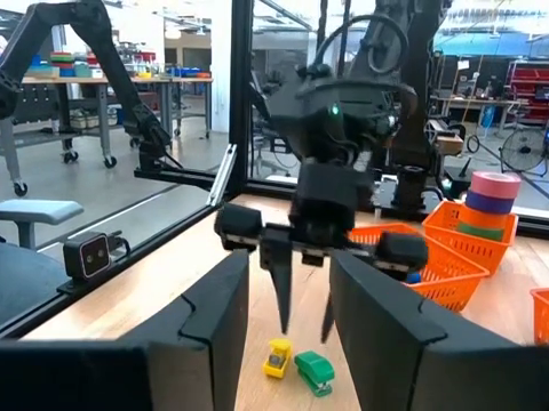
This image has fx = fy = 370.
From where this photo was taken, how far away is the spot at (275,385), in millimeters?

312 millimeters

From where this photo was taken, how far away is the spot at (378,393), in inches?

3 inches

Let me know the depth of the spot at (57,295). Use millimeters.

413 millimeters

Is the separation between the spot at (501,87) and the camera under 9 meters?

Yes

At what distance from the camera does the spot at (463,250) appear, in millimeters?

523 millimeters

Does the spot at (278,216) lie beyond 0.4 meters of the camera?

Yes

